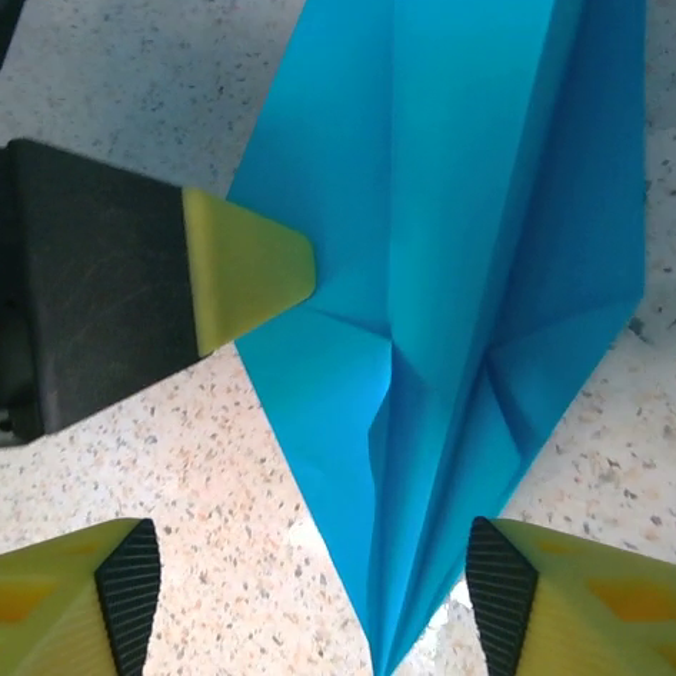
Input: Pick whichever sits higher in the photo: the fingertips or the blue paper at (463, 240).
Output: the blue paper at (463, 240)
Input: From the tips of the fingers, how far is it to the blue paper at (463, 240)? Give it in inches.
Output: 3.0 inches
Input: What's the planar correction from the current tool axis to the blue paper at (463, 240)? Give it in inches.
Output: right 1.4 inches, up 1.4 inches
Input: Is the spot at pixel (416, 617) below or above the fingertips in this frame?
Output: below
